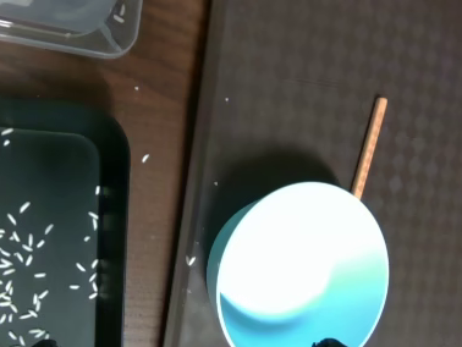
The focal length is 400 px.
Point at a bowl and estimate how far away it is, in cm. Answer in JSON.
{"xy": [297, 264], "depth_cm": 28.0}
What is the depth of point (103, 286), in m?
0.240
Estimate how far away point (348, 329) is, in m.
0.259
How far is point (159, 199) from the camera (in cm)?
25.2
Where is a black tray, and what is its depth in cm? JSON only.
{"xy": [66, 154], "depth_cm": 22.9}
